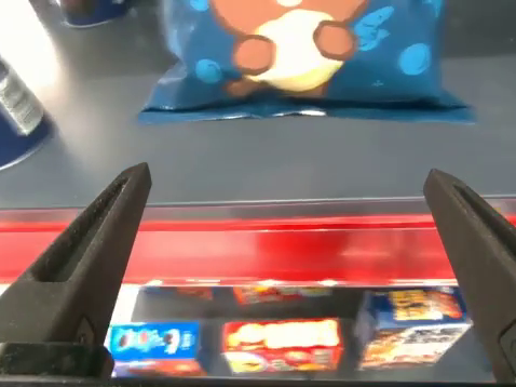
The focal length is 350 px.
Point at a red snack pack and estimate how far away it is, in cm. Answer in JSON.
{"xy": [270, 346], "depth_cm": 46.6}
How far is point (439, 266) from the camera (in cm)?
19.0
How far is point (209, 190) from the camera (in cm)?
19.7
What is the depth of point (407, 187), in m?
0.189
